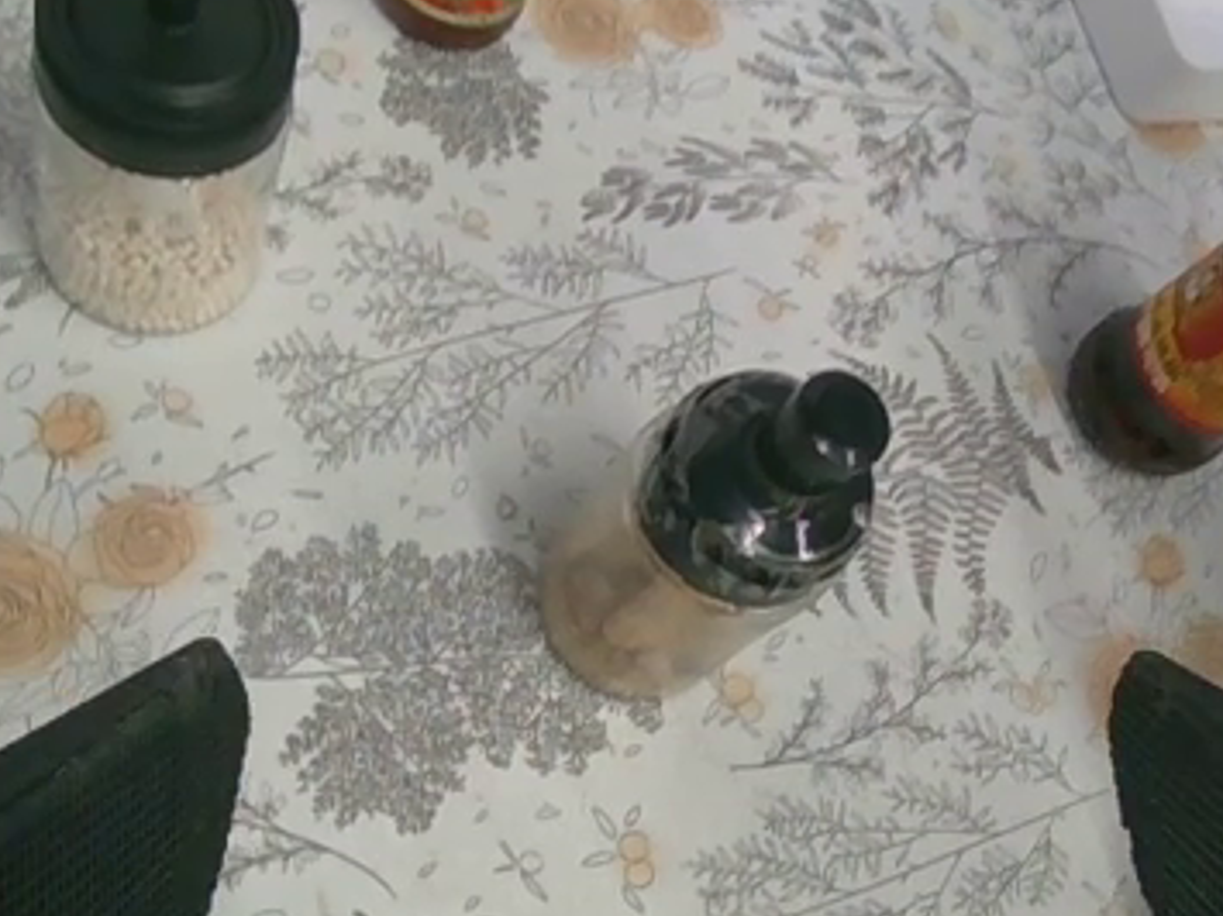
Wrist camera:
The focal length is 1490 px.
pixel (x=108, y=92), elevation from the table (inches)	4.1
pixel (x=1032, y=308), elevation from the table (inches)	0.0
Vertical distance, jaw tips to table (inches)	11.1
